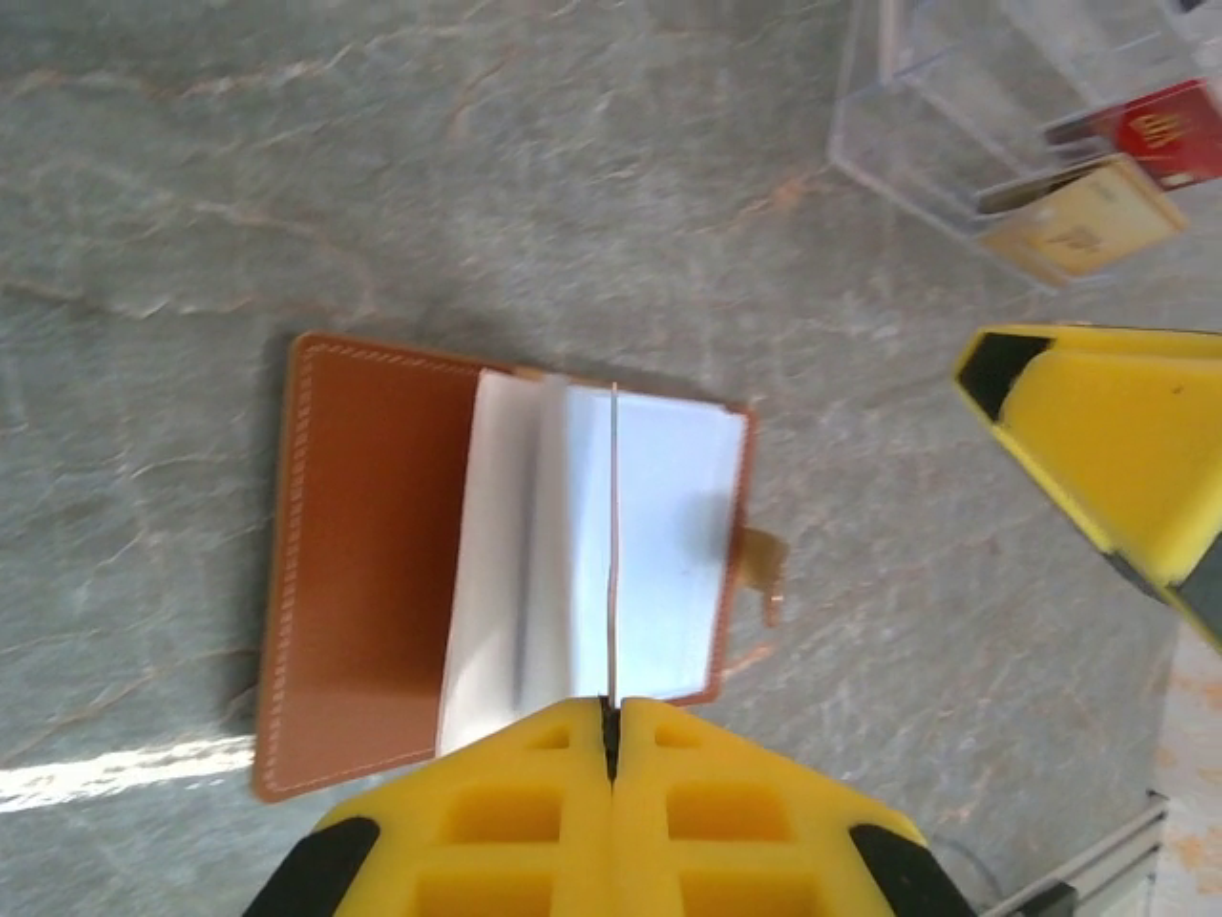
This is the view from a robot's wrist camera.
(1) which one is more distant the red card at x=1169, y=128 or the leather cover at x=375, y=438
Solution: The red card
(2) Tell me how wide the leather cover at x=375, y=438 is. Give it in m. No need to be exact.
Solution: Around 0.04 m
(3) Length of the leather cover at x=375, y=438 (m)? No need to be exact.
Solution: Around 0.11 m
